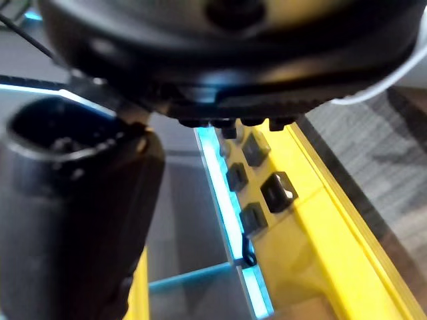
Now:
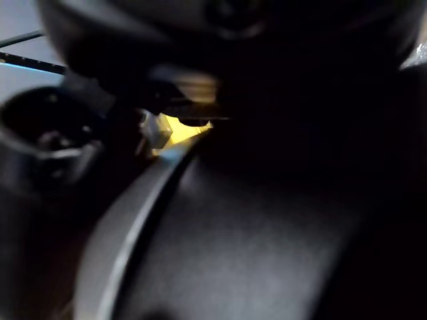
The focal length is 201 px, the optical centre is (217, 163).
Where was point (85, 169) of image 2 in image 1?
moved
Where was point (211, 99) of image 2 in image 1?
on the gripper
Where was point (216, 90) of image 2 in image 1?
on the gripper
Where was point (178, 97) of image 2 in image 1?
on the gripper
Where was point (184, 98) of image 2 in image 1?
on the gripper
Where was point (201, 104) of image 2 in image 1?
on the gripper
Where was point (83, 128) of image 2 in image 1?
on the gripper
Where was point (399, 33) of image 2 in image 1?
on the gripper
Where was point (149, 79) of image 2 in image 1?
on the gripper
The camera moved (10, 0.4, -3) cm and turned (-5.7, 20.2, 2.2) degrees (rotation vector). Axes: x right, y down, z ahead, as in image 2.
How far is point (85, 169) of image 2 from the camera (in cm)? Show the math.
Same point in image 1: it moved, so can't triangulate
Estimated depth ≈ 5.5 cm
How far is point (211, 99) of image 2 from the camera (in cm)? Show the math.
Same point in image 1: it moves with the camera, so can't triangulate
Estimated depth ≈ 6.5 cm
